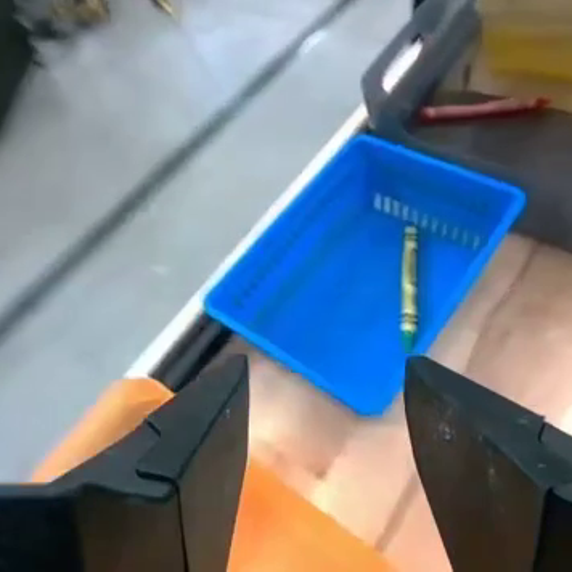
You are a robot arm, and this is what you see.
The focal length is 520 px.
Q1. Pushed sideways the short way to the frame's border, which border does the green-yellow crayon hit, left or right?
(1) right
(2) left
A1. 1

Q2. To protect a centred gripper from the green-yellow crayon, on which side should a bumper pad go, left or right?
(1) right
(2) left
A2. 1

